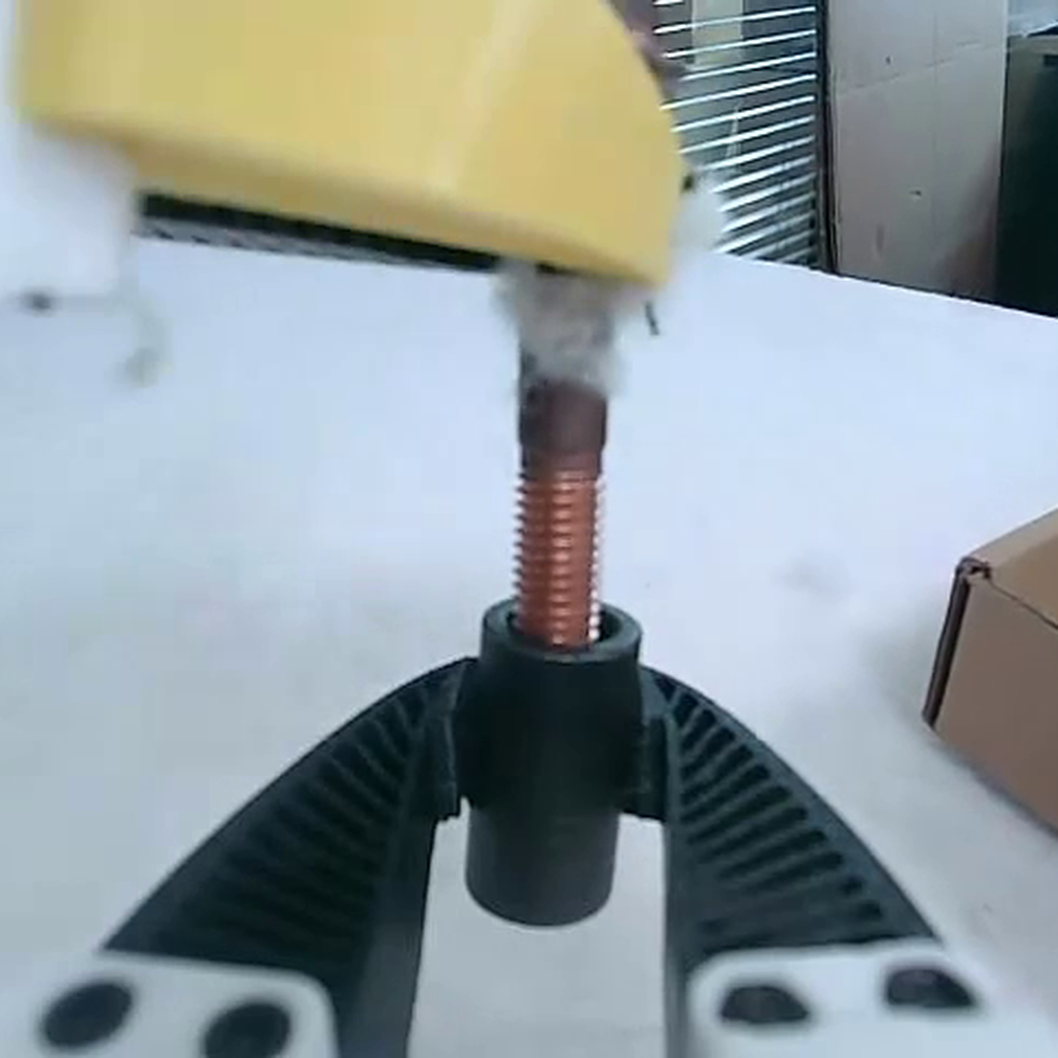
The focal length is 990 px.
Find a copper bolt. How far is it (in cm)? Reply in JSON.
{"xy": [558, 413], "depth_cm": 11.0}
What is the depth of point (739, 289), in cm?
42.1
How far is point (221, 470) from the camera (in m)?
0.299
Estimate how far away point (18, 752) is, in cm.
20.5
